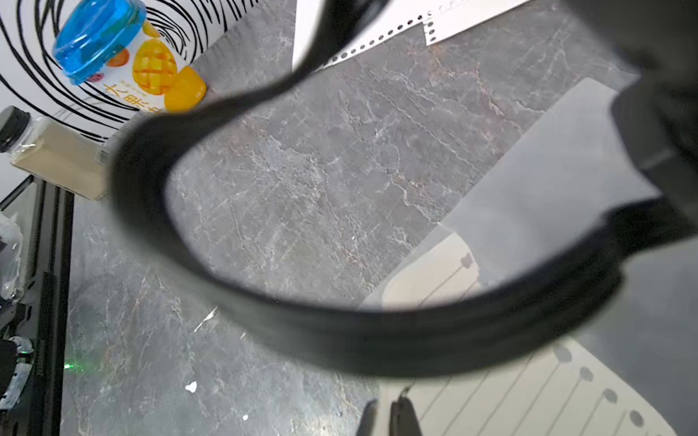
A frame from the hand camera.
The camera depth at the spot at pixel <165, 300> is 34 cm.
Along the camera's viewing axis, the spot at pixel <429, 82> is 28 cm out.
Seen from the camera, the spot at pixel <48, 24> lies at a depth of 48 cm.
The image puts the spot at pixel <275, 64> at a depth of 40 cm.
